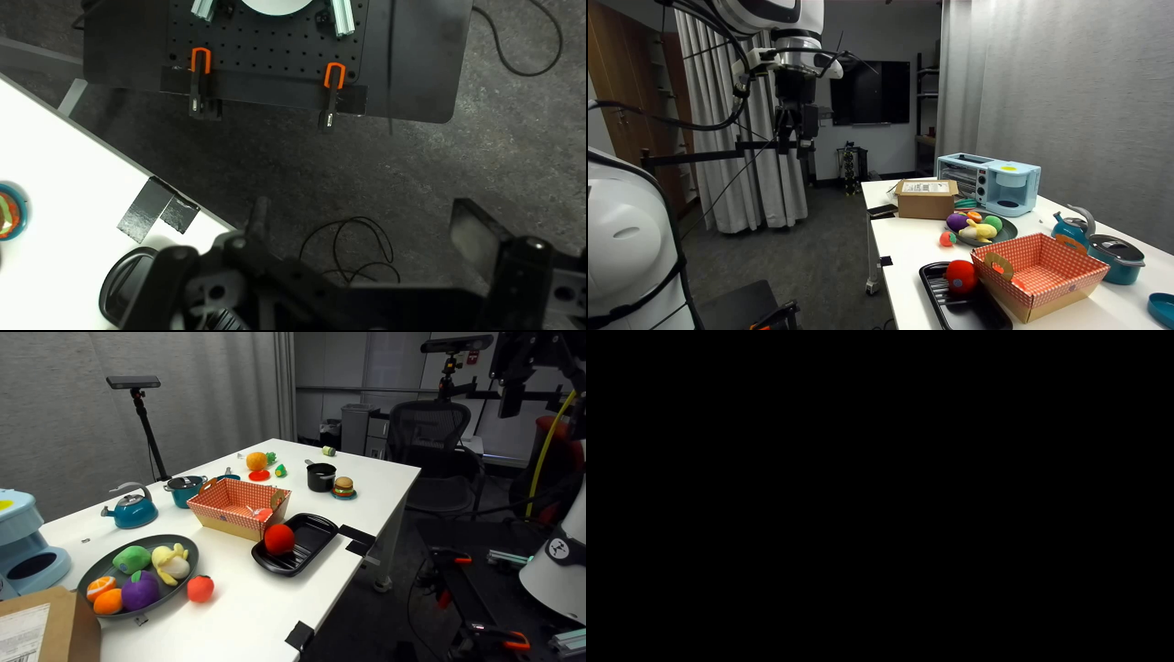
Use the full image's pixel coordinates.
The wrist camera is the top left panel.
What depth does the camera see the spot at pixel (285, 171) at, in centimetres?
It's about 134.3 centimetres away.
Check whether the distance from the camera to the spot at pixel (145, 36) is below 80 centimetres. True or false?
true
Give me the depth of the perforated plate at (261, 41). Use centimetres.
It's about 51.9 centimetres away.
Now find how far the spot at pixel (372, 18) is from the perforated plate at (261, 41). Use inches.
My estimate is 6.8 inches.
